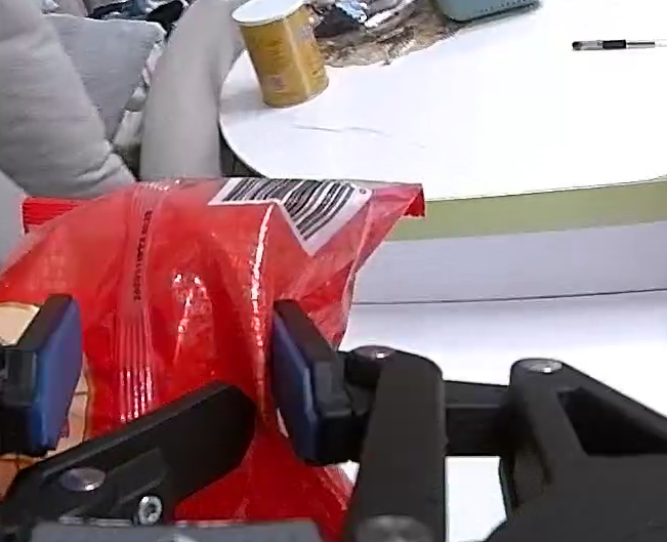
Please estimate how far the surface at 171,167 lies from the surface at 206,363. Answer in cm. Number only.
65.7
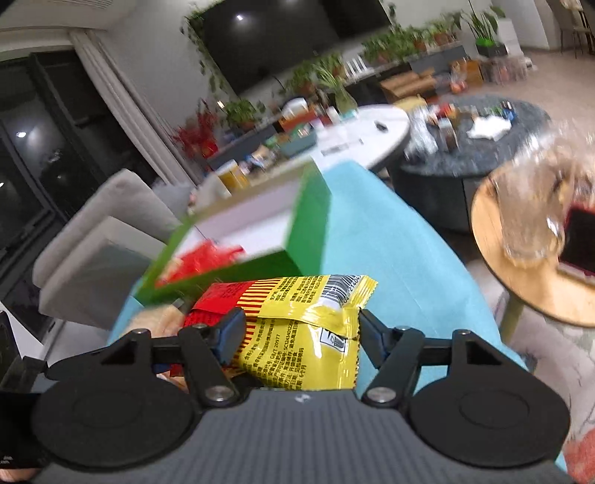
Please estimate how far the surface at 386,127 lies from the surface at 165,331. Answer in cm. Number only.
81.0
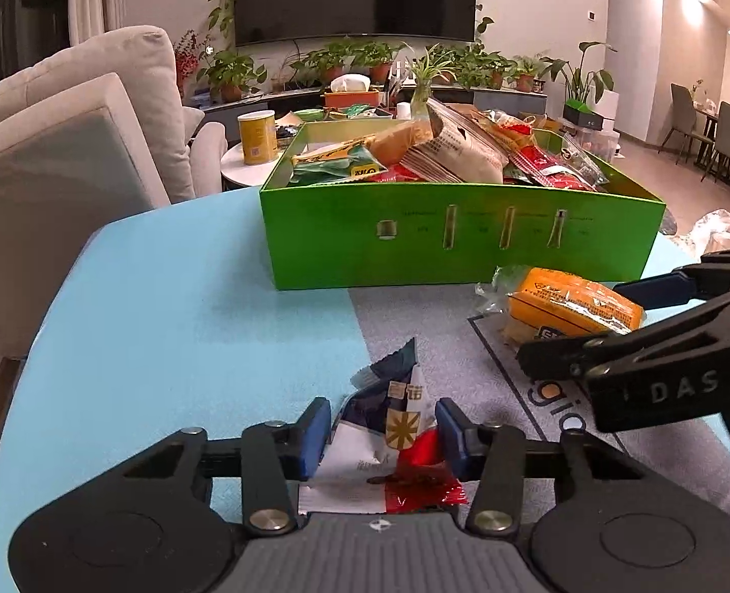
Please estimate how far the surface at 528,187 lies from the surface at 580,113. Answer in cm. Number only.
263.2
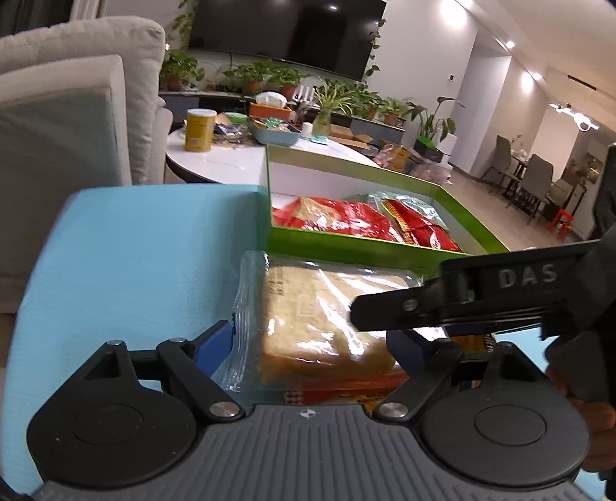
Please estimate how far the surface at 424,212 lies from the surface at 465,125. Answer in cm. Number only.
431.1
